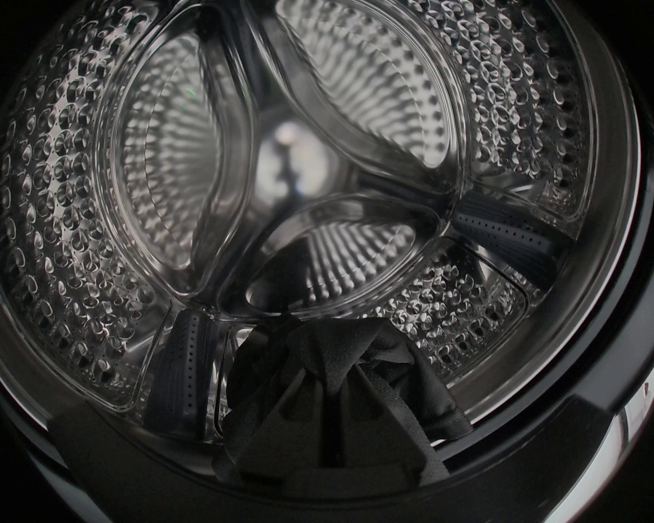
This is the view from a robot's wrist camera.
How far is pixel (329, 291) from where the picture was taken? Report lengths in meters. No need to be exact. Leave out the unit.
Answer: 0.29
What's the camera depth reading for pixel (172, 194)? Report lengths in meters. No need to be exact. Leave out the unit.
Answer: 0.15
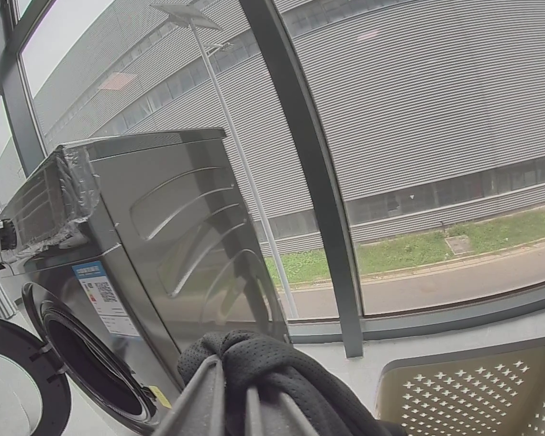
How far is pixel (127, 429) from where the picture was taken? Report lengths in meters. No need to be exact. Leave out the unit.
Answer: 0.48
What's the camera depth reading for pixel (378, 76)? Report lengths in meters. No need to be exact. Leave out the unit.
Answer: 0.63
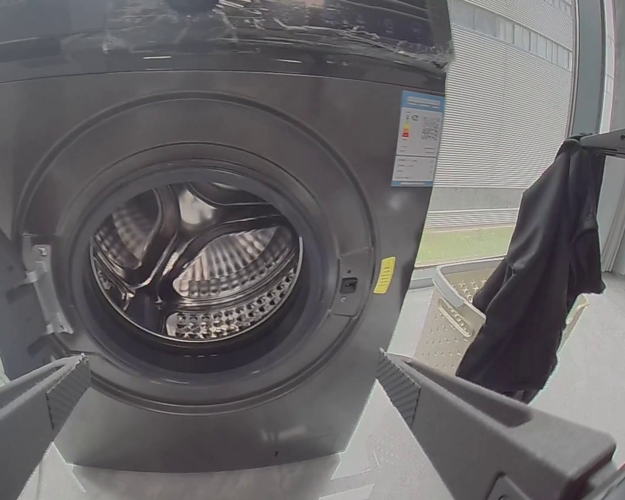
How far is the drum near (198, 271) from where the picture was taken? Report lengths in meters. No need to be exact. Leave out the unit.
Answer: 0.62
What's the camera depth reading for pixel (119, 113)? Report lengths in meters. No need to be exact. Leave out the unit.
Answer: 0.23
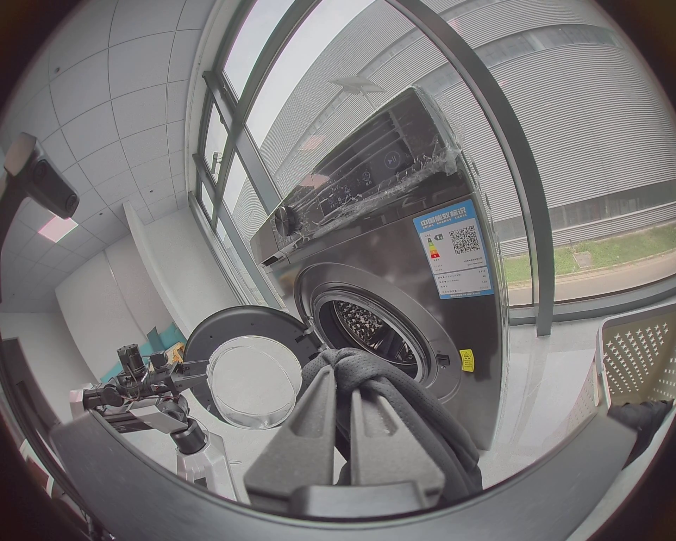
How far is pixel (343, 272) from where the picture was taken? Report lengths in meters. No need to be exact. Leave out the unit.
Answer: 0.33
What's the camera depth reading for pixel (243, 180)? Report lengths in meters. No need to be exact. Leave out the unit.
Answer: 1.71
